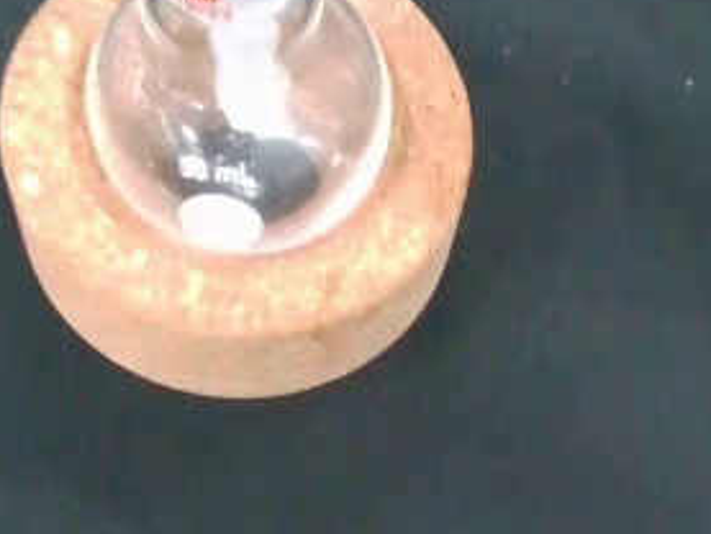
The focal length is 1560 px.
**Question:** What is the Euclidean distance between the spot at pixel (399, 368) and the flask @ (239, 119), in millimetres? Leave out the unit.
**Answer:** 60

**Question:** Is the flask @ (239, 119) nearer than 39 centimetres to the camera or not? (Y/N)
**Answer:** Y.

